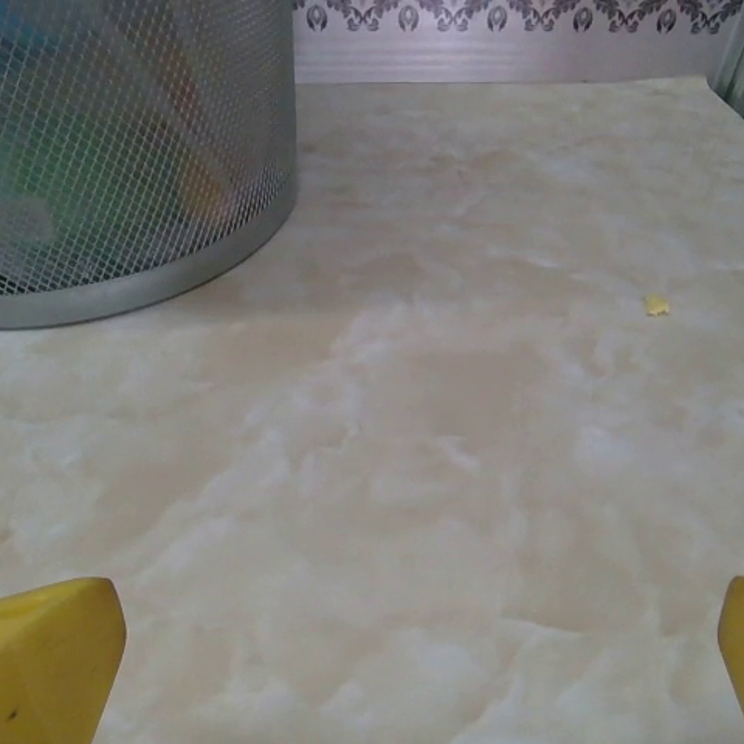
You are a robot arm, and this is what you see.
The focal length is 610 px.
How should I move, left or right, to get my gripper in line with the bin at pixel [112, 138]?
left

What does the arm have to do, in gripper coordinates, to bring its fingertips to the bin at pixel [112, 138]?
left by 10.8cm, up by 5.6cm, forward by 15.9cm

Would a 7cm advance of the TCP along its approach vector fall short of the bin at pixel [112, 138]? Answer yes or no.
yes

